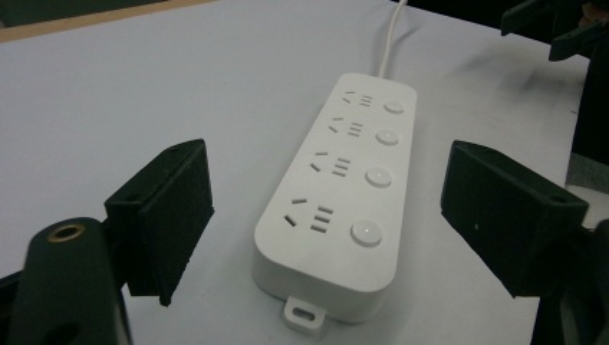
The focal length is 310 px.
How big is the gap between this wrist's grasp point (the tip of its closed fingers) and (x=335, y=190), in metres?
0.061

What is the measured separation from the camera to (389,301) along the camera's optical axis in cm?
16.0

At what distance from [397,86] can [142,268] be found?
248 mm

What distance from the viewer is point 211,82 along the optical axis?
30.8 centimetres

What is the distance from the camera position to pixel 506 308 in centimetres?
16.2

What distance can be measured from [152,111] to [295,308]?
0.207 meters

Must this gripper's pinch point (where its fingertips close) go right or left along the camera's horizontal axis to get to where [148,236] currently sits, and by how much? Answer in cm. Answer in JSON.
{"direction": "left", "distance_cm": 4.5}

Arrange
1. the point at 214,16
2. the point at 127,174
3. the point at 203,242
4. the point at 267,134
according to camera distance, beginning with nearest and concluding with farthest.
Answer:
the point at 203,242
the point at 127,174
the point at 267,134
the point at 214,16

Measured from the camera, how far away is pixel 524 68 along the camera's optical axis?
1.353ft

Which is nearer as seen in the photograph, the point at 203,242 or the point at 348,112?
the point at 203,242

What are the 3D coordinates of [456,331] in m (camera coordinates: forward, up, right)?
(0.151, -0.077, 0.074)

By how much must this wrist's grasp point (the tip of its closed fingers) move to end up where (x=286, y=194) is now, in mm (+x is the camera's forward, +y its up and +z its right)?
(54, -10, -19)

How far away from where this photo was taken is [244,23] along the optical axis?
43.8 centimetres

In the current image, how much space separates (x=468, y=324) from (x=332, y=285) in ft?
0.256

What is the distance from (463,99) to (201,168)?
319mm

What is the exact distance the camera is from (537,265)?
0.242ft

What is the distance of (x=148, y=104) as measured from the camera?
27.2 centimetres

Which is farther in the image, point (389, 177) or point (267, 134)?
point (267, 134)

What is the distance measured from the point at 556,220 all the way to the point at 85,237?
103 millimetres

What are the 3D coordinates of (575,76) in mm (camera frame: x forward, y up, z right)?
(406, 126, 355)

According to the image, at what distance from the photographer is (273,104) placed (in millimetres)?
289

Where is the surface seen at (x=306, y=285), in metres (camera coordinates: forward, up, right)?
(0.139, -0.050, 0.001)

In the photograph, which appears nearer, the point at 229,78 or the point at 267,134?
the point at 267,134

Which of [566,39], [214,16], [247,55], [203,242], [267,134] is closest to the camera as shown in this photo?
[203,242]

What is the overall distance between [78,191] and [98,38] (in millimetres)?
260

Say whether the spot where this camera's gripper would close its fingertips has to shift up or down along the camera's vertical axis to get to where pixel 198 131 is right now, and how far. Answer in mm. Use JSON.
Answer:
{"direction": "up", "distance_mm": 35}

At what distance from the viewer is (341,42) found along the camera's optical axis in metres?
0.418
